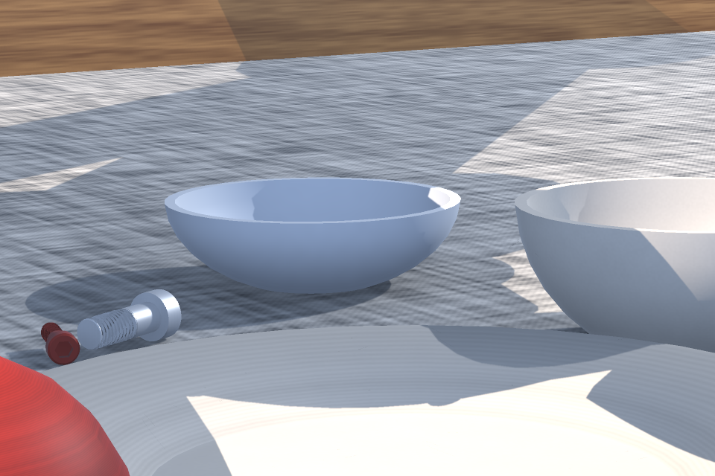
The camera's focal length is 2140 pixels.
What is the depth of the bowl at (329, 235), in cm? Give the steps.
Actual size ≈ 7.5 cm
Edge pixels: (176, 235), (447, 235)
Size in the image = 447 - 176 = 271 px
Depth = focal length * actual size / size in the image = 2140 * 7.5 / 271 = 59.2 cm
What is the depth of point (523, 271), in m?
0.62
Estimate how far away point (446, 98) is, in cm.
107.6
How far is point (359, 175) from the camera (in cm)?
81.5
